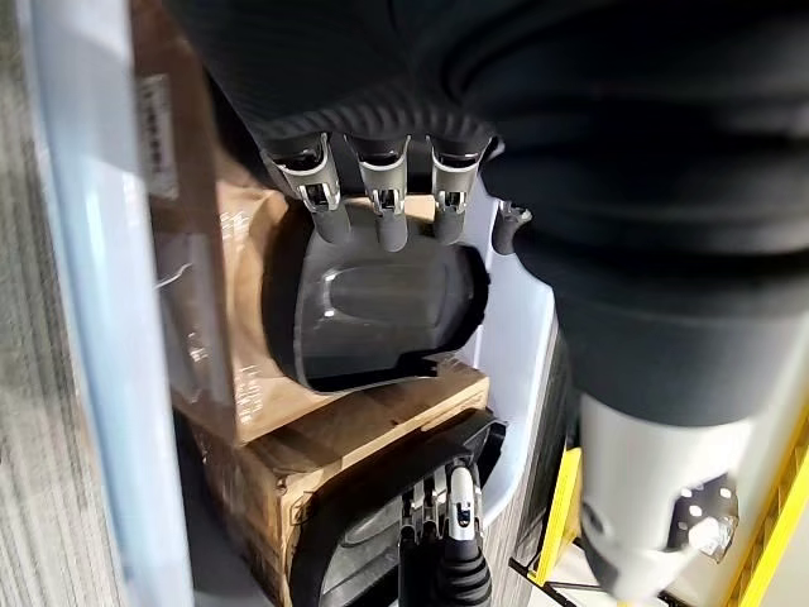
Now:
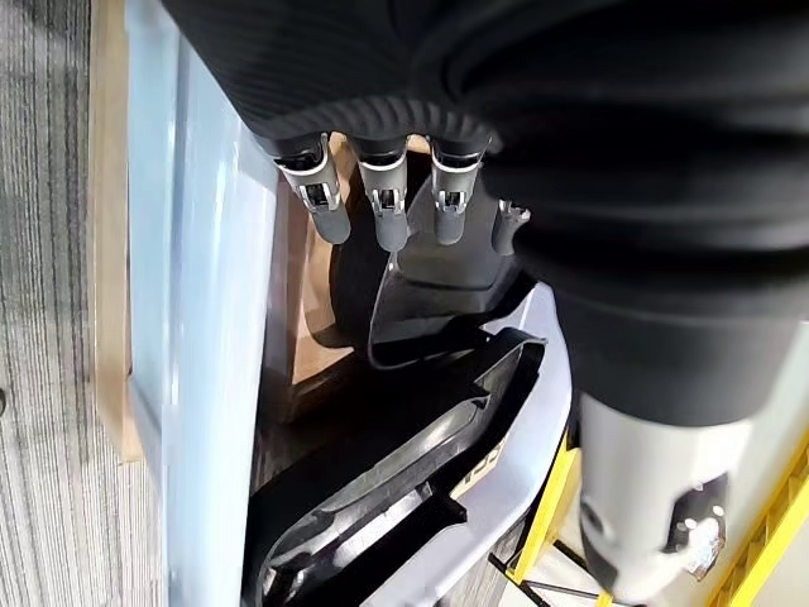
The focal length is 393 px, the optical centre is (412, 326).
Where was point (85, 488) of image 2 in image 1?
[86, 533]
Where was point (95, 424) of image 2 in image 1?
[89, 468]
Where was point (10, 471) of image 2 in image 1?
[12, 522]
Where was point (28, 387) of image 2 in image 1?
[21, 441]
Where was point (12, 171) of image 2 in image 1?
out of view
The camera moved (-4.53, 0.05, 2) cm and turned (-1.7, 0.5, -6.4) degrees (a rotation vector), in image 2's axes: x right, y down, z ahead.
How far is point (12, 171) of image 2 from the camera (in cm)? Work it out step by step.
In image 1: out of view, so can't triangulate
Depth ~ 36.4 cm
